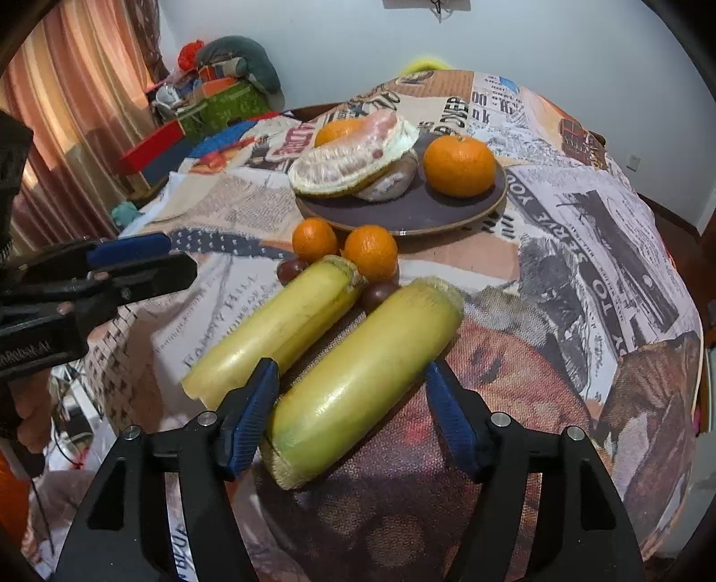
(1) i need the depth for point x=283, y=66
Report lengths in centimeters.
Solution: approx. 117.1 cm
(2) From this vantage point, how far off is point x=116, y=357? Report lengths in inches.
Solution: approx. 6.6 in
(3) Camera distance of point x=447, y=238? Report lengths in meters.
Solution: approx. 0.183 m
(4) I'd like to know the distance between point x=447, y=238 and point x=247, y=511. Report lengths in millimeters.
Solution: approx. 203 mm
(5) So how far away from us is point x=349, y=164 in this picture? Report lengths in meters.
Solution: approx. 0.205 m
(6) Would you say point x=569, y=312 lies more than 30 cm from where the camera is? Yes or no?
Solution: no
